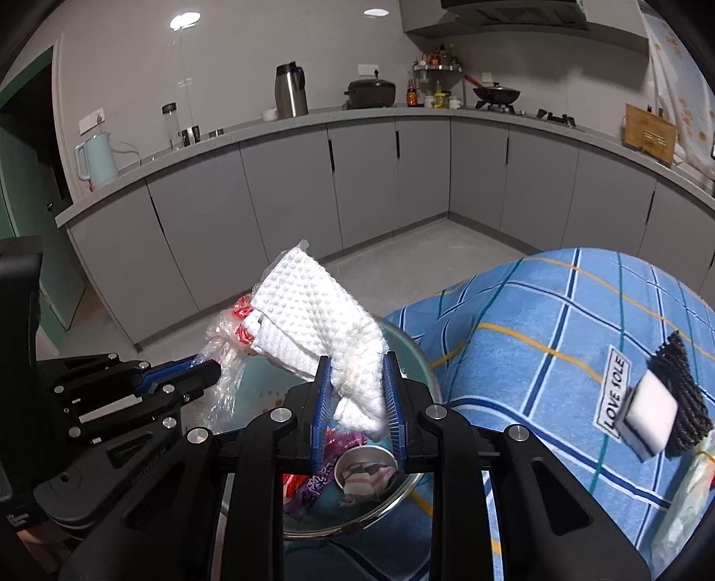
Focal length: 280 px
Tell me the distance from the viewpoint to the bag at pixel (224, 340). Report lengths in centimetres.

Approximately 17.2 cm.

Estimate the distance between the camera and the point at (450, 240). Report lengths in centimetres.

Approximately 158.9 cm.

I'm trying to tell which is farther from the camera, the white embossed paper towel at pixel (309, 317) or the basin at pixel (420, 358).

The basin.

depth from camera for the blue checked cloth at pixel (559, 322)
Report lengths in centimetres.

Approximately 20.7 cm.

